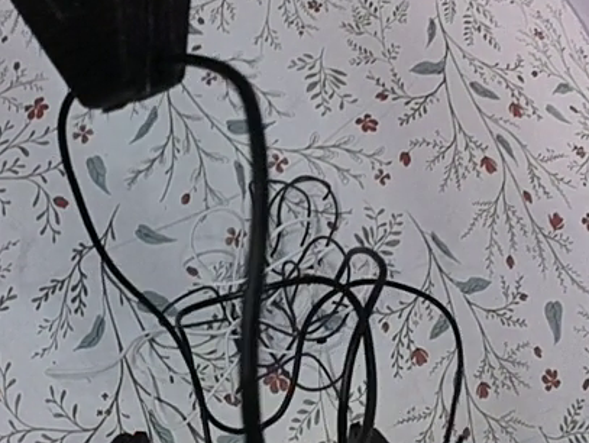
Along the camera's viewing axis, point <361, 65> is 39.0 centimetres out.
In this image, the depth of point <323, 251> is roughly 32.1 centimetres.
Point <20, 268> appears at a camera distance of 28.0 centimetres.
